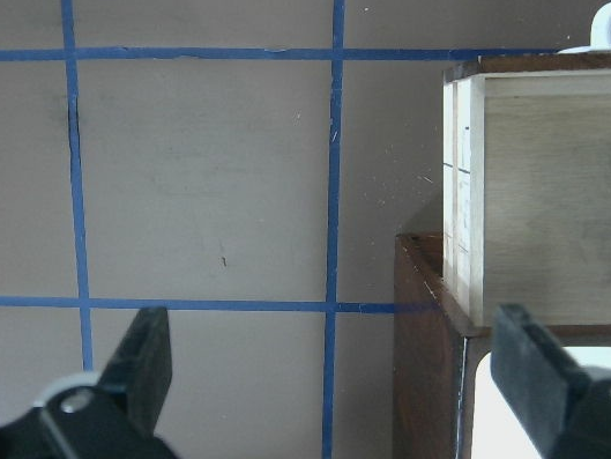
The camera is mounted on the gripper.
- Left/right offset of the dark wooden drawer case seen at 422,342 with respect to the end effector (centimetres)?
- Right by 7.7 cm.
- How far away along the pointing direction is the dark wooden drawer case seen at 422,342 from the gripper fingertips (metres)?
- 0.208 m.
